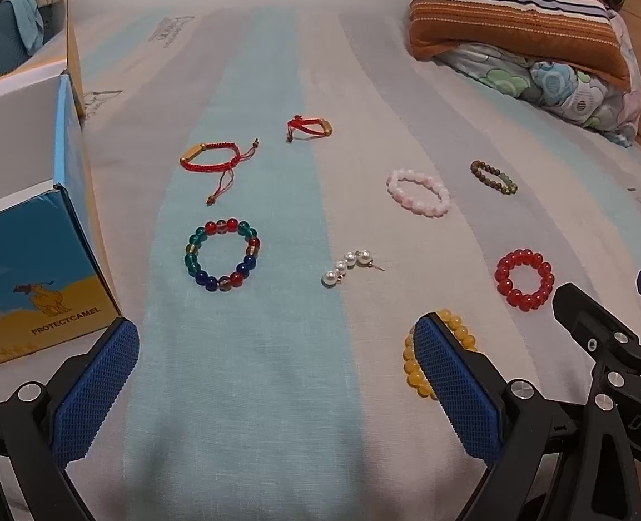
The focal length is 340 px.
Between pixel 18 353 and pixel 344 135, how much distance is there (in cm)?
41.9

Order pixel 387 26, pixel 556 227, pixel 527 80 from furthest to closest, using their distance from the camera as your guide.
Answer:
pixel 387 26 → pixel 527 80 → pixel 556 227

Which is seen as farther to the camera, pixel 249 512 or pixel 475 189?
pixel 475 189

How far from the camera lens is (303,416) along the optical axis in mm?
190

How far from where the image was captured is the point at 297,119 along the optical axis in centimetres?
41.9

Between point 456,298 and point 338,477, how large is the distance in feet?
0.539

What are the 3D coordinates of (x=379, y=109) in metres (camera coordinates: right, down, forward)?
(0.100, -0.238, 0.505)

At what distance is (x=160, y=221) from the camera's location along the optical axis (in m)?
0.274

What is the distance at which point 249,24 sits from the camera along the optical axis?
2.707 feet

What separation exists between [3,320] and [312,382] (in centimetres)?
20.2

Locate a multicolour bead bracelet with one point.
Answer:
(223, 254)

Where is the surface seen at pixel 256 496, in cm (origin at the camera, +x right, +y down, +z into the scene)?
(-3.0, 13.1, 15.3)

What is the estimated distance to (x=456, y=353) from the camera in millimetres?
89

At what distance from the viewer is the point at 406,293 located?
26.1 cm

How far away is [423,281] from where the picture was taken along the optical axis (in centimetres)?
27.1

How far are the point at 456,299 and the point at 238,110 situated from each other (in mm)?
378

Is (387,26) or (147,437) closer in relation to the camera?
(147,437)

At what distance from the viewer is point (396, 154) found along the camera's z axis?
400mm
